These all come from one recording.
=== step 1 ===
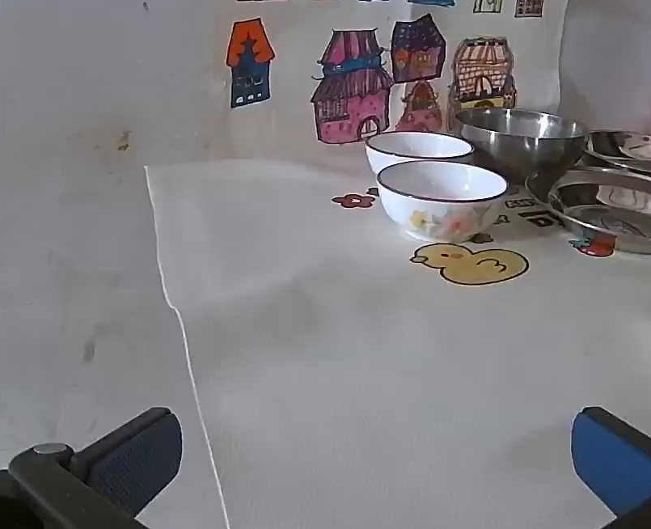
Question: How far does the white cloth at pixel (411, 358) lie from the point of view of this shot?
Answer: 27.7 cm

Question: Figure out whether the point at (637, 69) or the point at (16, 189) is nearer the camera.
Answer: the point at (16, 189)

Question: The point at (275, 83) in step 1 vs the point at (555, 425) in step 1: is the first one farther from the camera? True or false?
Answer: true

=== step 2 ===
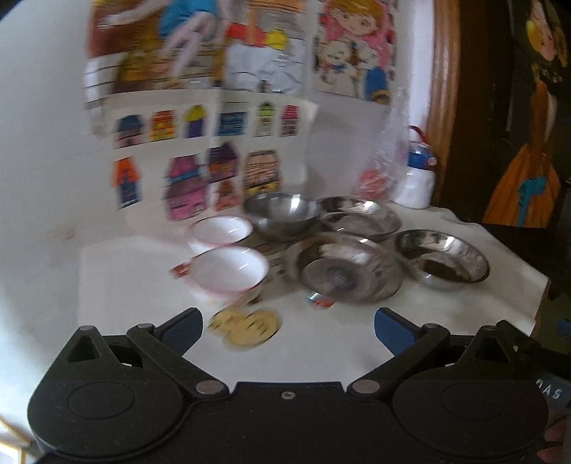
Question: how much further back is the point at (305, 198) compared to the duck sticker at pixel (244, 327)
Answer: 18.1 cm

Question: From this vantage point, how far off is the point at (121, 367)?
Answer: 6.0 cm

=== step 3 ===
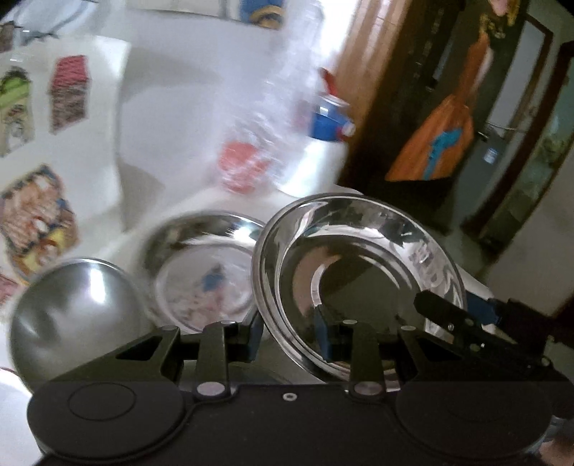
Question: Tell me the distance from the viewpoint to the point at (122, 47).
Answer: 13.7 cm

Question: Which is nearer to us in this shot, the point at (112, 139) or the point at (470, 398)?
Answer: the point at (470, 398)

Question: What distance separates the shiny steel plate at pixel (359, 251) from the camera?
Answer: 21.2 cm

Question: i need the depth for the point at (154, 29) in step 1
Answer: 49.6 cm

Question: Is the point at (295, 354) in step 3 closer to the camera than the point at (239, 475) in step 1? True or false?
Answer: true

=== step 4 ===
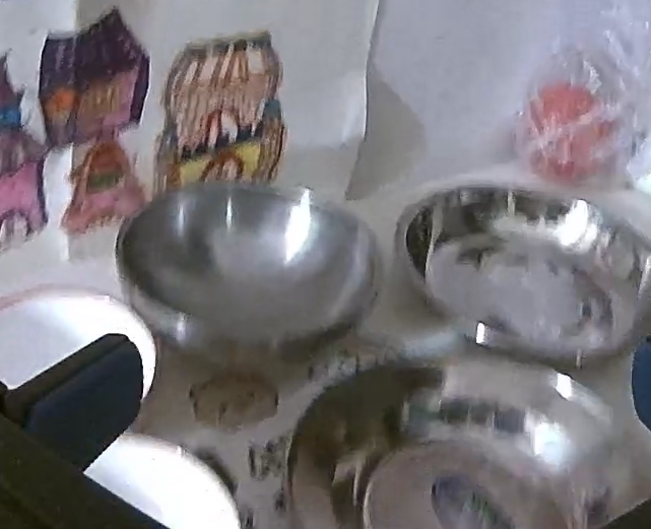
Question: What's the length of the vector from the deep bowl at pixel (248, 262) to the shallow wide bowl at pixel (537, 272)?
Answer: 17.5 cm

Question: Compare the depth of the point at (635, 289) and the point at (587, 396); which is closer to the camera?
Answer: the point at (587, 396)

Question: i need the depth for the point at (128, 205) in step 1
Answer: 55.5 cm

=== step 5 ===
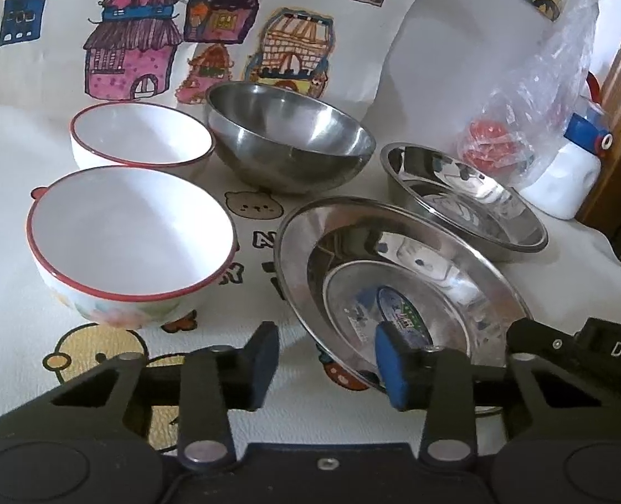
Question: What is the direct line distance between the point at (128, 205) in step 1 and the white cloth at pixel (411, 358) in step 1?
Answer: 37.3 cm

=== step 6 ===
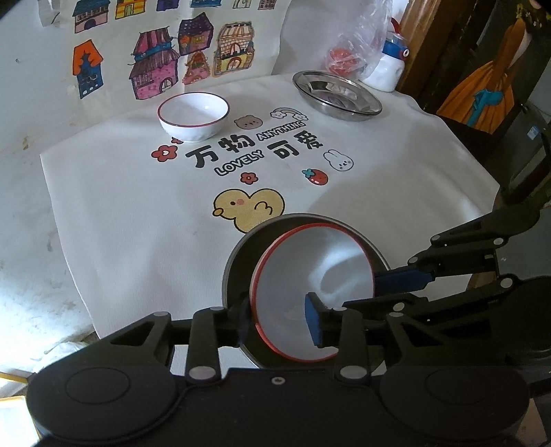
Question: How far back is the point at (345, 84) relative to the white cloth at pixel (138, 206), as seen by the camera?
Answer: 20.4 cm

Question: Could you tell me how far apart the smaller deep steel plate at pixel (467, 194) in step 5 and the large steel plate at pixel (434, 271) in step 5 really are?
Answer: 14.5 cm

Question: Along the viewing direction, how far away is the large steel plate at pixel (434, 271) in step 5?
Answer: 26.3 cm

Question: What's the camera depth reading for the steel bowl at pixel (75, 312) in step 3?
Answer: 17.8 cm

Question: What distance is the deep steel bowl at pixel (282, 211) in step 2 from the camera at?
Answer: 45.0 cm

